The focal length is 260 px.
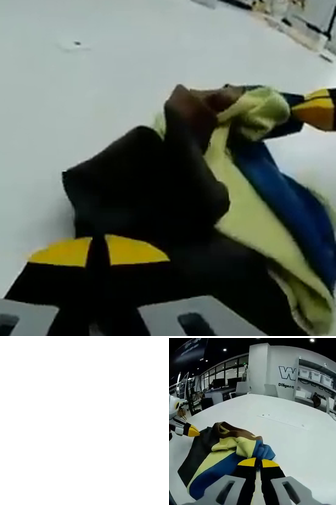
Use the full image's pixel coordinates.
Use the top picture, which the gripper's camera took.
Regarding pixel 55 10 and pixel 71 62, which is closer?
pixel 71 62

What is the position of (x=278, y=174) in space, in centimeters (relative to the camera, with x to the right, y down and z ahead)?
(10.2, 1.0, 22.3)

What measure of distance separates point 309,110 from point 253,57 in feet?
1.340

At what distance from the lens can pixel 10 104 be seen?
218 mm

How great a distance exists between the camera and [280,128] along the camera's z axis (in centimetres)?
25.4

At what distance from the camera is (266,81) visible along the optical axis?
478 mm

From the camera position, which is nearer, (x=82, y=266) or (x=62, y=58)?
(x=82, y=266)

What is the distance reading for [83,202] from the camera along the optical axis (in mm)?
146

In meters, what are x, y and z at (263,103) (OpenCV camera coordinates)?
(0.091, -0.055, 0.222)

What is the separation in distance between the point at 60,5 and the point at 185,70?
14.28 inches

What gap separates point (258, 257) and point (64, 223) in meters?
0.141

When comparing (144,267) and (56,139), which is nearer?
(144,267)

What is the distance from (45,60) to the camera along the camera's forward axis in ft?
0.957

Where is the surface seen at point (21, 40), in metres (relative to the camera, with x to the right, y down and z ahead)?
(-0.218, -0.193, 0.311)

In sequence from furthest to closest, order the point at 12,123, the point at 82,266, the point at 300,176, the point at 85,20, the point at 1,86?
the point at 85,20 → the point at 300,176 → the point at 1,86 → the point at 12,123 → the point at 82,266

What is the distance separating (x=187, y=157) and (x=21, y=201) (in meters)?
0.118

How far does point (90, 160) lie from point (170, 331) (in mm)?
124

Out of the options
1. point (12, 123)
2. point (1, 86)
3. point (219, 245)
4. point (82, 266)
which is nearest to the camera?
point (82, 266)

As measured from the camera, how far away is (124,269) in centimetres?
8.7

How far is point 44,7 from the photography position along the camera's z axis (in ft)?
1.451

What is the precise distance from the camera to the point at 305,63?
0.765 m

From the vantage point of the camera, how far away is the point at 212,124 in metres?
0.174

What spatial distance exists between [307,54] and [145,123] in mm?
1051
